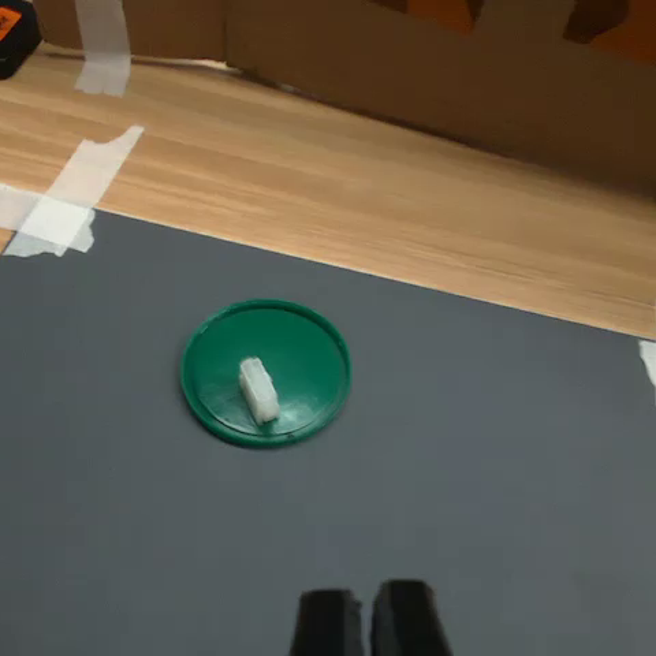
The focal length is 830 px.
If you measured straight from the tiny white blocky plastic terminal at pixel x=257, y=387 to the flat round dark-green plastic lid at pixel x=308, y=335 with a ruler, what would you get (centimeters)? Approximately 5.8 cm.
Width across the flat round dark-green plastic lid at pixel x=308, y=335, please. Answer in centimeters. About 9.0 cm.
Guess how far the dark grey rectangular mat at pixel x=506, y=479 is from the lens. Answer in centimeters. The depth is 41.5 cm.
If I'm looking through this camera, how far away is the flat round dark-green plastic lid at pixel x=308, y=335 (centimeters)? Somewhere near 45.2 cm.
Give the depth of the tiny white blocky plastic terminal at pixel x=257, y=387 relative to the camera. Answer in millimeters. The camera is 406 mm from the tiny white blocky plastic terminal at pixel x=257, y=387.
